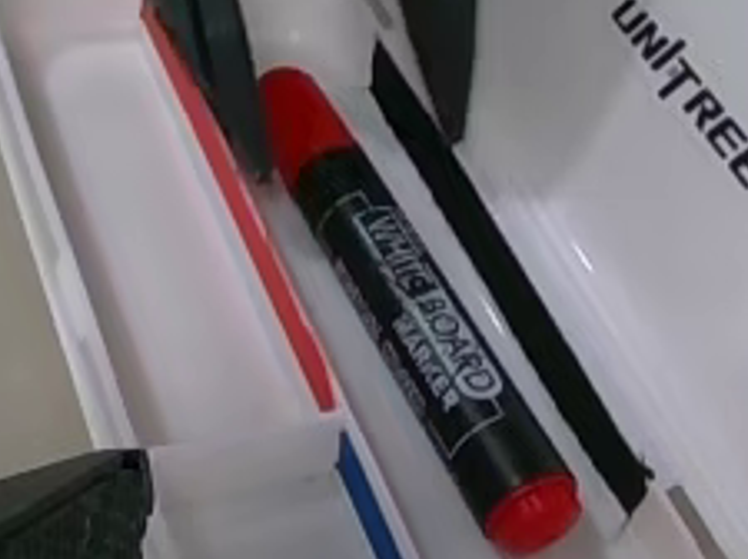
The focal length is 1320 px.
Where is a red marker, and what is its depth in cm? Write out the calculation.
Location: (470, 410)
Edges: (373, 332), (446, 287)
Span in pixels = sqrt((446 - 373)^2 + (332 - 287)^2) = 86 px
Actual span ≈ 1.7 cm
Depth = focal length * actual span / span in pixels = 1320 * 1.7 / 86 = 26.1 cm
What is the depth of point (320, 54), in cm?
31.1
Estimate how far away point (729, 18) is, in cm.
24.6
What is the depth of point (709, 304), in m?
0.25
